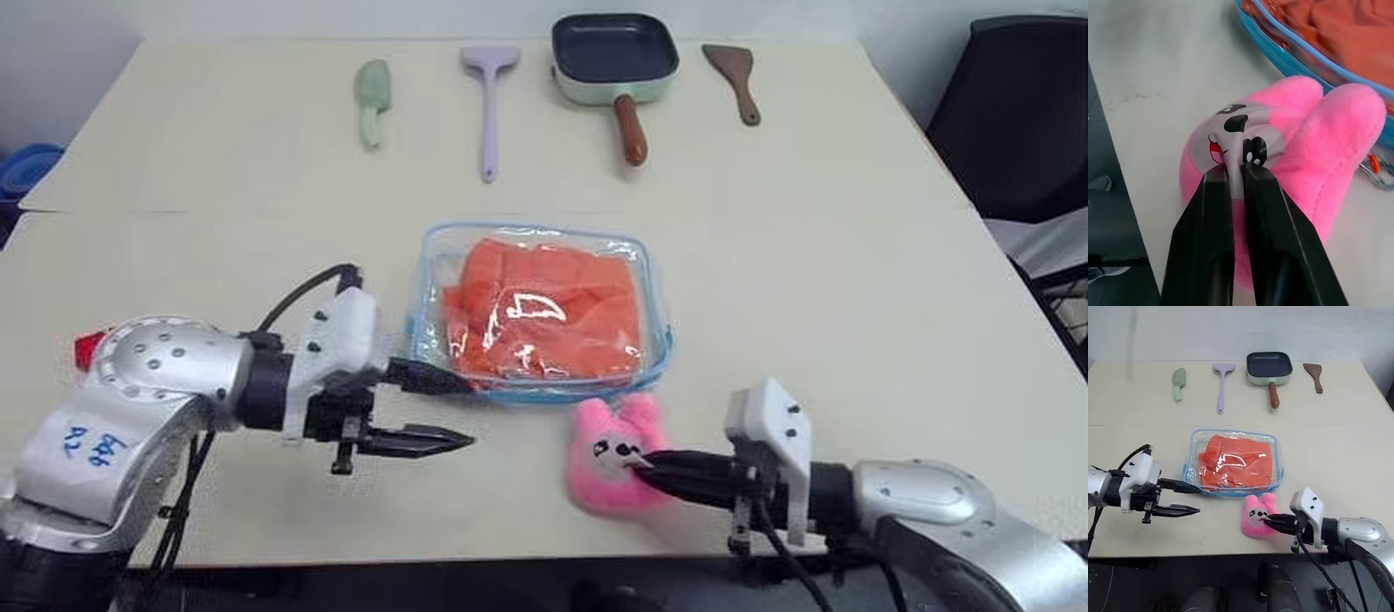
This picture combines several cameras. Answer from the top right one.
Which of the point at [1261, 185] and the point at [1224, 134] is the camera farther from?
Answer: point at [1224, 134]
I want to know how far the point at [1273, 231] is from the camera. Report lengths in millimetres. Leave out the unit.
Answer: 62
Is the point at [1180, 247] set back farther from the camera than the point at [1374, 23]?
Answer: Nope
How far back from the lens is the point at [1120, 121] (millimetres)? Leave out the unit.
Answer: 208
